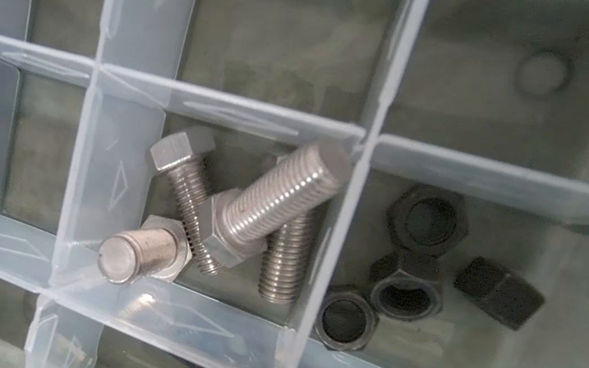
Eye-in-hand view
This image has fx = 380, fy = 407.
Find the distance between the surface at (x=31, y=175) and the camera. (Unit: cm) Approximately 16 centimetres
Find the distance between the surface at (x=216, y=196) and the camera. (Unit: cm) Approximately 13 centimetres
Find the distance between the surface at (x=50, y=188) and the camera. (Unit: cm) Approximately 15 centimetres
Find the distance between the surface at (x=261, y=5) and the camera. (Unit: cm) Approximately 16 centimetres
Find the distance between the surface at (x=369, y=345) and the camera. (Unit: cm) Approximately 15 centimetres
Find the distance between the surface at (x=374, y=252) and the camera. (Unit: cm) Approximately 15 centimetres
